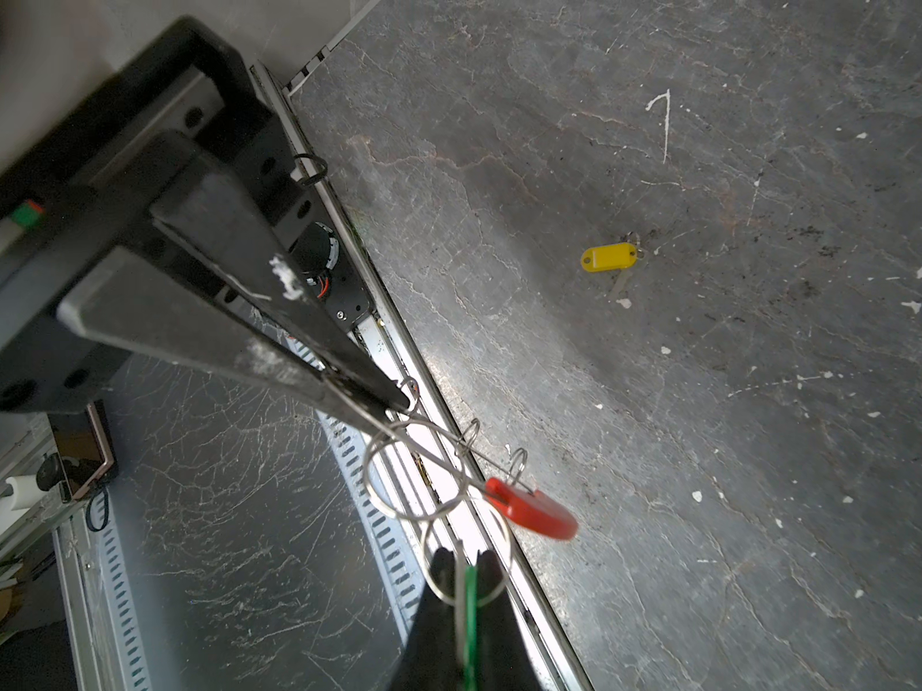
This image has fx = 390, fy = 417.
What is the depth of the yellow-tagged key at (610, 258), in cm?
33.8
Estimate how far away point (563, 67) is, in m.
0.41
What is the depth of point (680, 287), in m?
0.34
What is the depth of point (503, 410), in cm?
37.2
